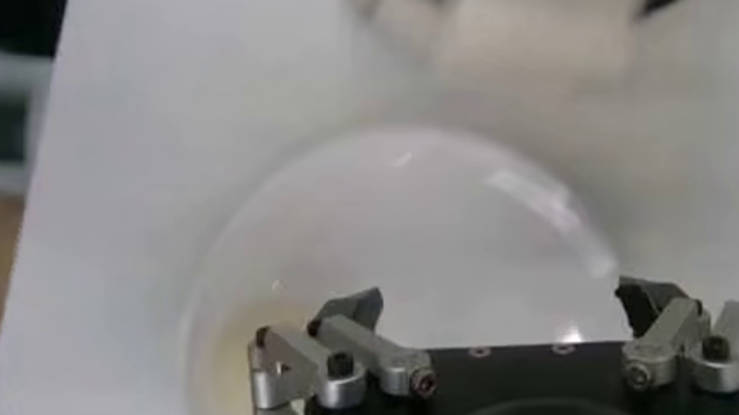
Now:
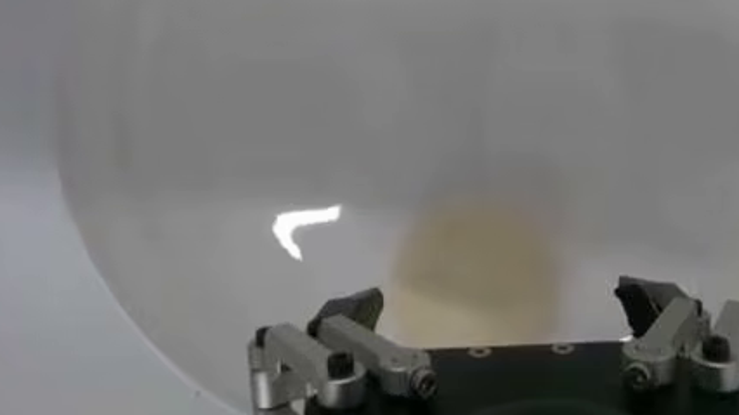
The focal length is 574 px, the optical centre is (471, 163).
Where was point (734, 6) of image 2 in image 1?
[608, 275]
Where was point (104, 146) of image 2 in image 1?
[195, 371]
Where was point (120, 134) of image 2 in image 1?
[205, 363]
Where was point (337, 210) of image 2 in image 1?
hidden
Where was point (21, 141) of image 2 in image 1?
[143, 367]
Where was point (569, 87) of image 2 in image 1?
[497, 330]
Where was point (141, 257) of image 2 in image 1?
out of view
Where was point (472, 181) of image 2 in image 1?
hidden
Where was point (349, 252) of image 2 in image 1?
out of view
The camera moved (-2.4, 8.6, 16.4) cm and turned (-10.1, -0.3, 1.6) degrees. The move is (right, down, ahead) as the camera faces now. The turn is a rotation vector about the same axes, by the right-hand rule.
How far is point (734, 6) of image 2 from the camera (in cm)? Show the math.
Same point in image 1: (608, 275)
Lens distortion: small
Corrected for the turn = (608, 275) rotated by (10.1, 0.3, -1.6) degrees = (610, 169)
Shift in y = 169 - 6 = 163 px
Pixels from centre = 169 - 163 = 6 px
Depth = (focal length * move down - pixels from centre * move ahead) / shift = (574 * 8.6 - 6 * 16.4) / 163 = (4936.4 - 98.4) / 163 = 4838 / 163 = 29.7 cm
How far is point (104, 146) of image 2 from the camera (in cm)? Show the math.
Same point in image 1: (195, 371)
Lens distortion: small
Corrected for the turn = (195, 371) rotated by (10.1, 0.3, -1.6) degrees = (216, 269)
Shift in y = 269 - 146 = 123 px
Pixels from centre = 269 - 163 = 106 px
Depth = (focal length * move down - pixels from centre * move ahead) / shift = (574 * 8.6 - 106 * 16.4) / 123 = (4936.4 - 1738.4) / 123 = 3198 / 123 = 26.0 cm
